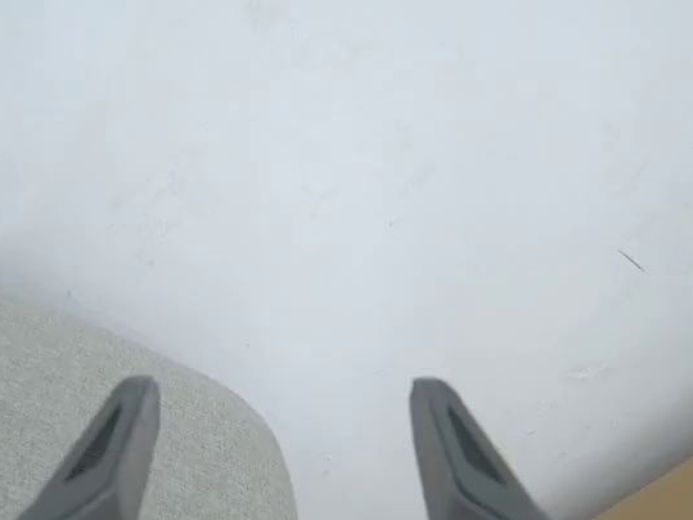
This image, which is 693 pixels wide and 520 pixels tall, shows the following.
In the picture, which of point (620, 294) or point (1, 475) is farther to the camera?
point (620, 294)

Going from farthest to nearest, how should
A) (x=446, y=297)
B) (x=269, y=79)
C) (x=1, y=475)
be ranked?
(x=446, y=297), (x=269, y=79), (x=1, y=475)

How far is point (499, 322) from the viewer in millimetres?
615

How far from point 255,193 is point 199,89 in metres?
0.089

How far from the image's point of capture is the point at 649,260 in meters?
0.600

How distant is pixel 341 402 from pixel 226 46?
34.8 centimetres

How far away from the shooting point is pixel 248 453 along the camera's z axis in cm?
41.9

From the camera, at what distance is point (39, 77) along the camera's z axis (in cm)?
46.3

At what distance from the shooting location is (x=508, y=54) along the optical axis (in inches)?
19.75

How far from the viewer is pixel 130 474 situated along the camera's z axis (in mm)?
86

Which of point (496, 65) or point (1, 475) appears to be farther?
point (496, 65)

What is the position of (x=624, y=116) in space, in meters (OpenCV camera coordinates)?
(0.214, -0.108, 0.535)

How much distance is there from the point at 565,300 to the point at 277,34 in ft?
1.140

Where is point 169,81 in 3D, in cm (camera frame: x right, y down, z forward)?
(-12.9, -12.8, 47.7)

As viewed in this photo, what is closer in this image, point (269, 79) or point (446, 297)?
point (269, 79)

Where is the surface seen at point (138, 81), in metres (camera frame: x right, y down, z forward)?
(-0.151, -0.128, 0.474)

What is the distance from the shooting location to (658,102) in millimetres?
532

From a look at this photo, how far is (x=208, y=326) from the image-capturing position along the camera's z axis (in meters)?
0.579

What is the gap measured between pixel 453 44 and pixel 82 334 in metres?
0.329

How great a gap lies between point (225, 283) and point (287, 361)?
0.104m

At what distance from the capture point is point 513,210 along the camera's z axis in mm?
561

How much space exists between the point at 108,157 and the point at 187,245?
0.304ft

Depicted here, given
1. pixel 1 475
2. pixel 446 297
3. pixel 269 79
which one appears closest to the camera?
pixel 1 475
